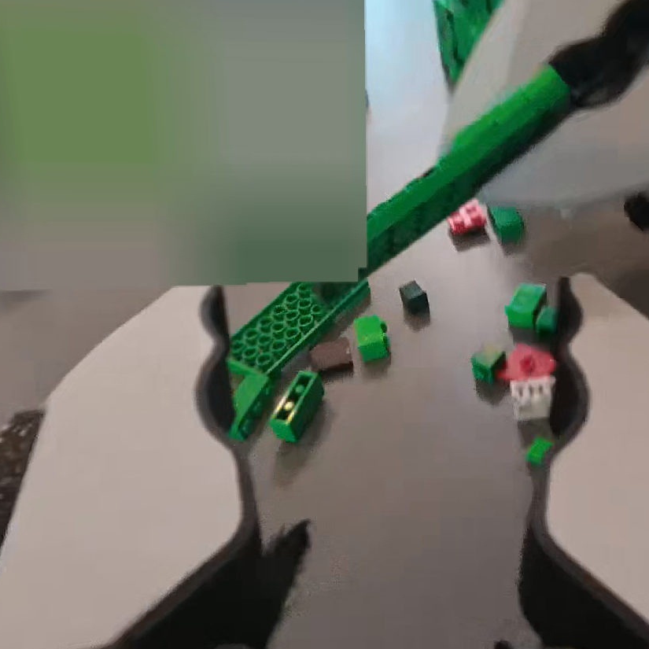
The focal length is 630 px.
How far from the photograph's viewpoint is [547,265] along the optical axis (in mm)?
255

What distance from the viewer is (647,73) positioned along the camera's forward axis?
13.1cm

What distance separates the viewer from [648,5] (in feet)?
0.471

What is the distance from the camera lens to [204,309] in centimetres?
11.5

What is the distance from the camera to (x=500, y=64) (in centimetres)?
13.6

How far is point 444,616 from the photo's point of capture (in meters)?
0.163

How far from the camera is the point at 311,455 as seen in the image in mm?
216

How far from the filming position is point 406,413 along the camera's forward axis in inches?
8.59
